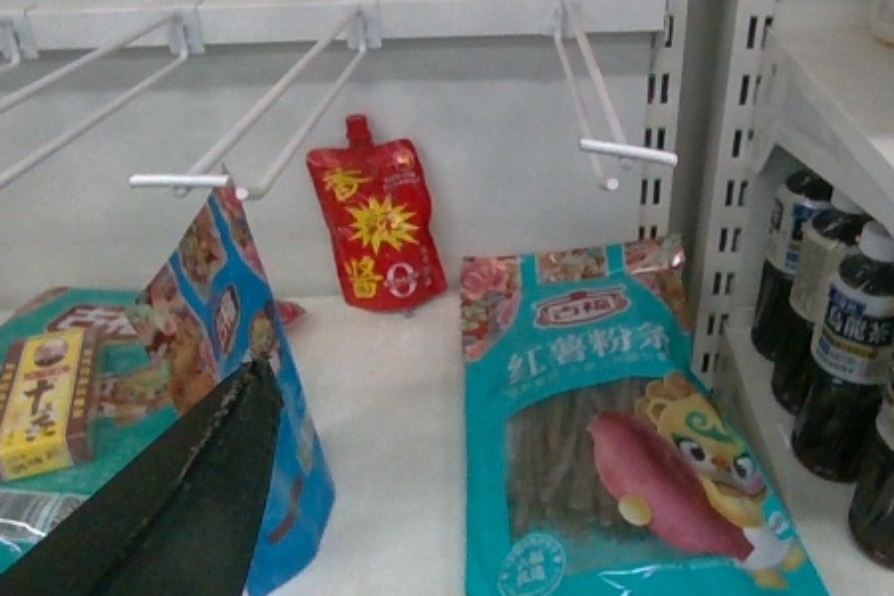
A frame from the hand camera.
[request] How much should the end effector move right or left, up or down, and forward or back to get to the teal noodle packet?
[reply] In the tool frame, the teal noodle packet is offset from the fingertips by 59 mm to the right, 319 mm down and 286 mm forward.
